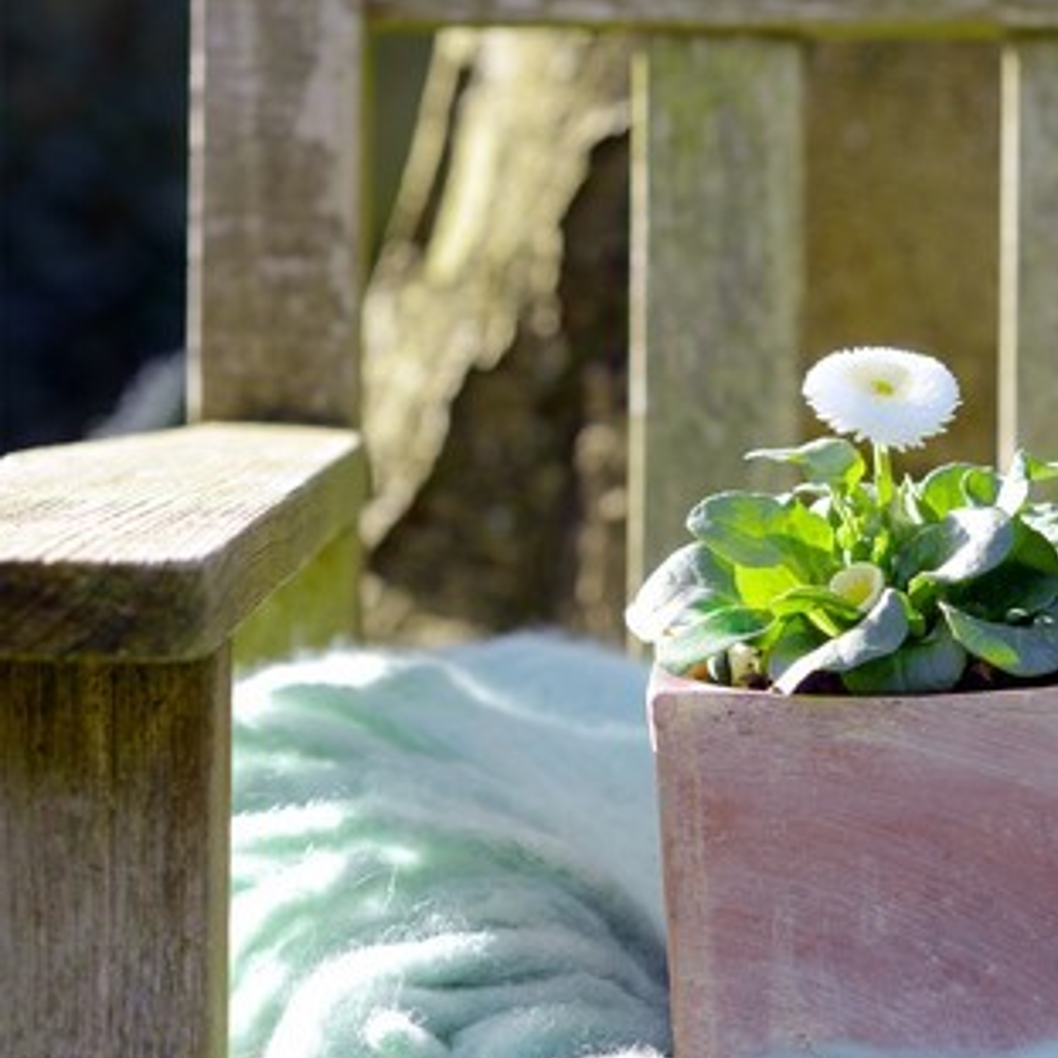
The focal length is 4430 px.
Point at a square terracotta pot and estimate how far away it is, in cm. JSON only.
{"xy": [916, 865], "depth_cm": 107.6}
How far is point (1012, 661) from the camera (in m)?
1.073
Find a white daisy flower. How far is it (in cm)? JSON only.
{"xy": [882, 396], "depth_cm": 112.0}
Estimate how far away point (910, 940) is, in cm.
107.8
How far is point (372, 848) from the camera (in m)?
1.165
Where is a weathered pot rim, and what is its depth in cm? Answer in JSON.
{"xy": [974, 699], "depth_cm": 106.8}
